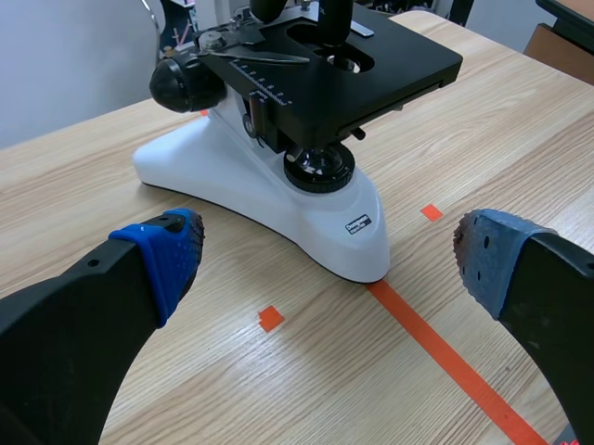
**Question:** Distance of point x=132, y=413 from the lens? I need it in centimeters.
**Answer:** 27cm

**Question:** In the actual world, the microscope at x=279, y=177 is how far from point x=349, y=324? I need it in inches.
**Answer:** 6in

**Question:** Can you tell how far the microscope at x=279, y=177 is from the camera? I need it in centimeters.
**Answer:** 33cm

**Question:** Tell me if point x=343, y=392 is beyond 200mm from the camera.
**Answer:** Yes

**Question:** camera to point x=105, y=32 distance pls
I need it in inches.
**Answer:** 48in

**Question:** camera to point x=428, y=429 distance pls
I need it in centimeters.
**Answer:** 27cm

